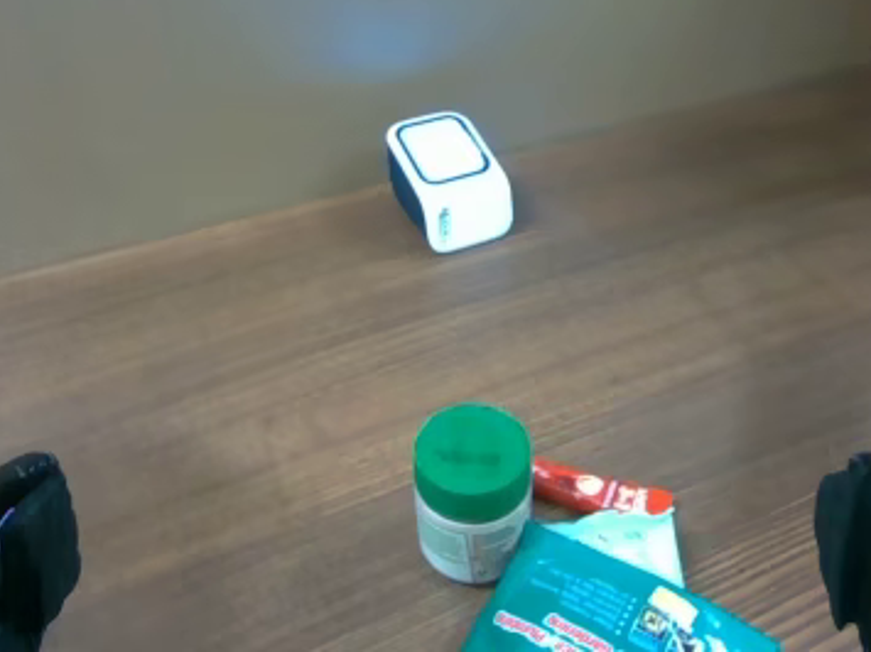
### how long the bottle @ <469, 447> in real life
A rough figure will do. Reply in plain English.
End to end, the bottle @ <469, 447> spans about 10cm.

### I'm curious how wide the bottle @ <469, 447> is. A rough figure will do. Reply in plain English.
The physical width of the bottle @ <469, 447> comes out to 6cm.

### How far into the scene is the bottle @ <469, 447>, counting from the camera? A rough figure will do. Reply in plain English.
From the lens, the bottle @ <469, 447> is about 44cm away.

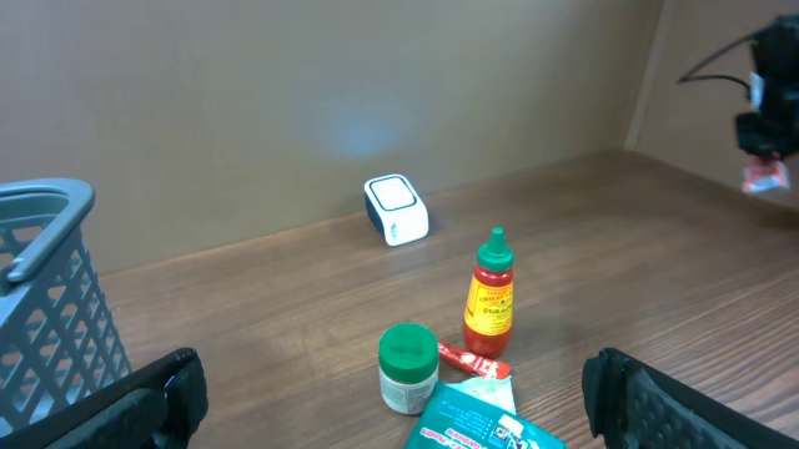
### How far into the scene is the packet @ <462, 423>, counting from the camera? A rough figure will do. Reply in plain English.
From the lens, the packet @ <462, 423> is about 39cm away.

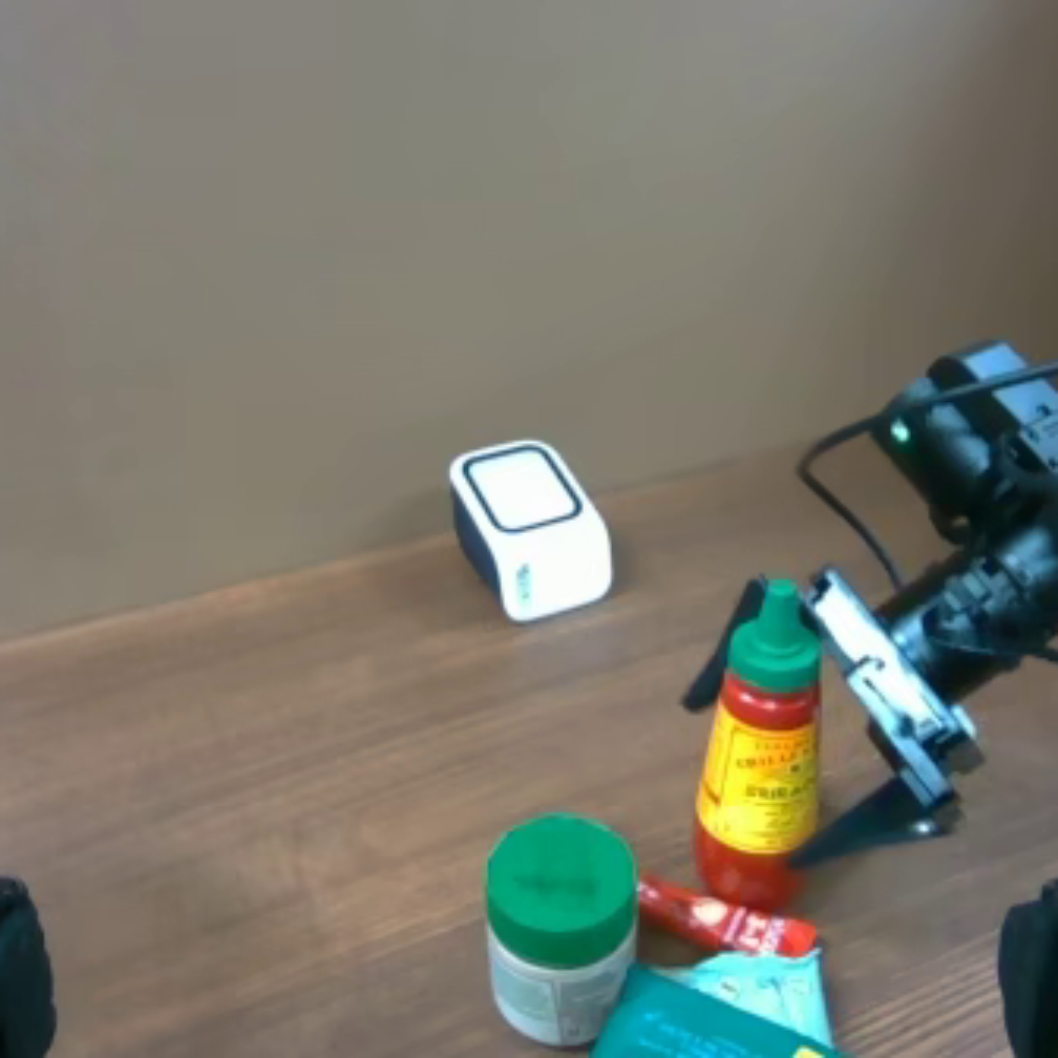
### How far into the scene is the bottle @ <760, 782>, counting from the camera? A rough figure will do. Reply in plain English.
From the lens, the bottle @ <760, 782> is about 48cm away.

